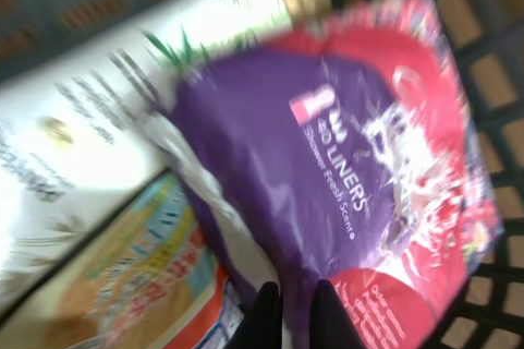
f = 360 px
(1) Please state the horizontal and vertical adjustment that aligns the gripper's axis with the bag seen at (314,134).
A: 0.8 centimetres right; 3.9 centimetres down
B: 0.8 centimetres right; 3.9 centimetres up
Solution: B
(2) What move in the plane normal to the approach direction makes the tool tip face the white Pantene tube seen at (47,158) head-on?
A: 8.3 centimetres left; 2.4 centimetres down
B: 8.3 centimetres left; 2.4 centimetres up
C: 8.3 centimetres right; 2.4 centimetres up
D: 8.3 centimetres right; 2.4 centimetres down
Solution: B
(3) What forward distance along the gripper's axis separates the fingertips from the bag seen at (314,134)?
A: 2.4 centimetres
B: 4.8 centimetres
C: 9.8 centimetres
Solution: A
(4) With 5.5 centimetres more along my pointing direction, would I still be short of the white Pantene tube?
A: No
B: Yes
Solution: A
